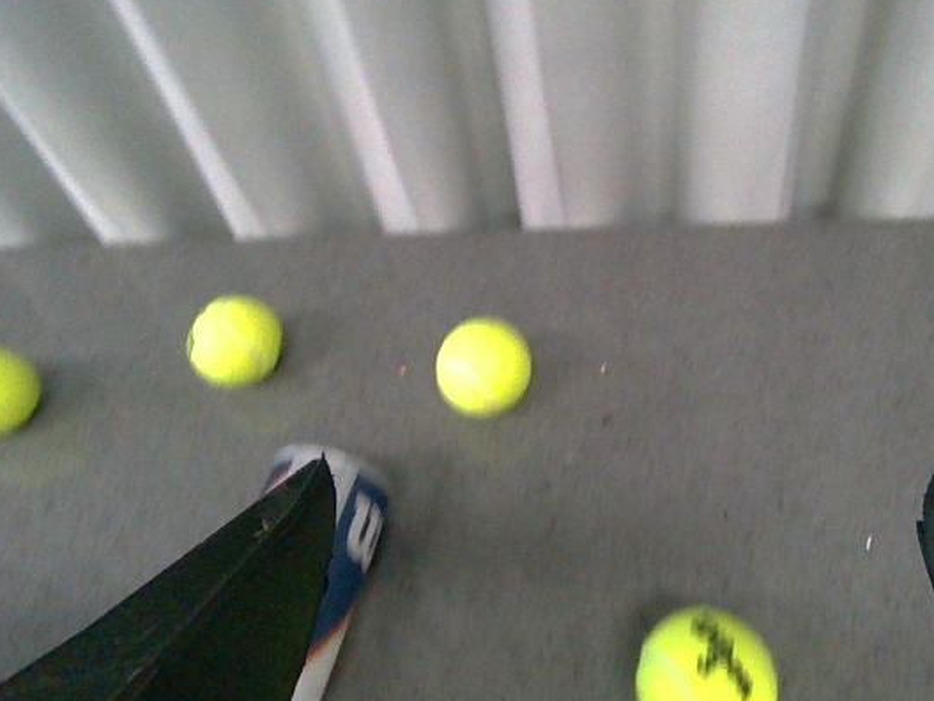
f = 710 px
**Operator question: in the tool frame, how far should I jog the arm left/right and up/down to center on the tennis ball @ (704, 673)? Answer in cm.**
6 cm to the right, 23 cm down.

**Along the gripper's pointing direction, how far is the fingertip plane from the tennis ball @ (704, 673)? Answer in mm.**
About 124 mm.

